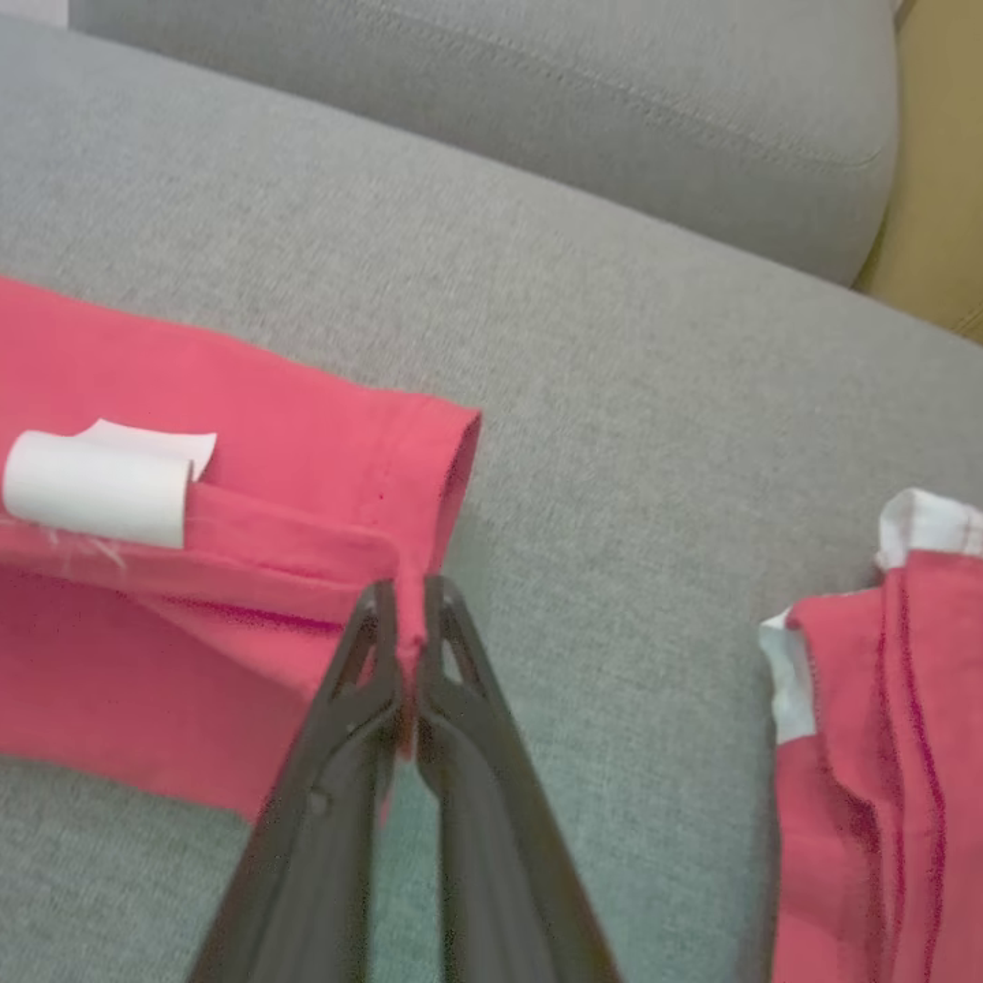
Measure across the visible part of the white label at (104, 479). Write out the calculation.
Physical size: about 2.9 cm
Endpoints: (4, 466), (188, 491)
Size in pixels = sqrt((188 - 4)^2 + (491 - 466)^2) = 186 px
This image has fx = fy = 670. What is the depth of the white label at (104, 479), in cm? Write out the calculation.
Depth = focal length * physical size / size in pixels = 670 * 2.9 / 186 = 10.4 cm
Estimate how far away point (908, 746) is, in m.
0.136
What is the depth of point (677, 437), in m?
0.215
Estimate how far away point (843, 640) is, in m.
0.153
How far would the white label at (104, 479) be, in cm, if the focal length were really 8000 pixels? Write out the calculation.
Depth = focal length * physical size / size in pixels = 8000 * 2.9 / 186 = 124.7 cm
